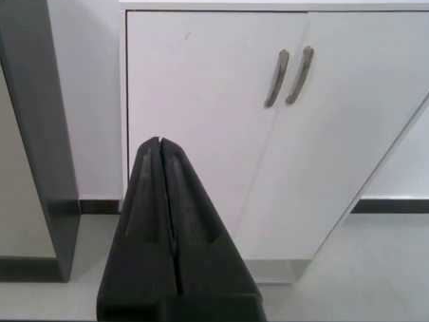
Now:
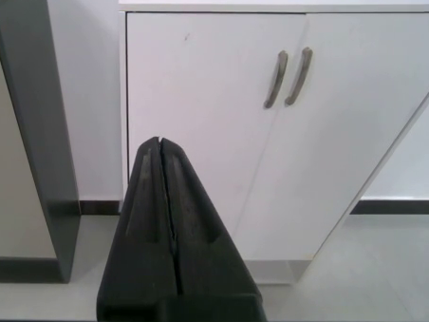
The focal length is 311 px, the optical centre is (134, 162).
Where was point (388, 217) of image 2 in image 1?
[388, 217]
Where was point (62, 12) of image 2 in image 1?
[61, 11]
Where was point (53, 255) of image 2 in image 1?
[53, 255]
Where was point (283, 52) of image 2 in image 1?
[284, 51]
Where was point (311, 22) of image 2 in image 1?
[312, 21]
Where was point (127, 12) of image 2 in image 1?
[127, 11]
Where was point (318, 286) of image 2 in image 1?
[318, 285]
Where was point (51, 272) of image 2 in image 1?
[51, 271]
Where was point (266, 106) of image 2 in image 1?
[266, 106]
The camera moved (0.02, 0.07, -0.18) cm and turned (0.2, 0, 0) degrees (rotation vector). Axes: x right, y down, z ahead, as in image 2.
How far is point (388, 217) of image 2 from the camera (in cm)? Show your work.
Match in image 1: (388, 217)
Lens distortion: small
With the camera's turn undone = (388, 217) rotated by (-0.2, 0, 0) degrees = (388, 218)
Disparity in y = 218 − 217 = 1 px, too small to triangulate
Depth by eye ≈ 104.5 cm
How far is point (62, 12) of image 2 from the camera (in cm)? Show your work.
Match in image 1: (61, 11)
Lens distortion: small
With the camera's turn undone = (61, 11) rotated by (-0.2, 0, 0) degrees = (61, 12)
Disparity in x = 61 − 62 = -1 px, too small to triangulate
Depth by eye ≈ 66.9 cm
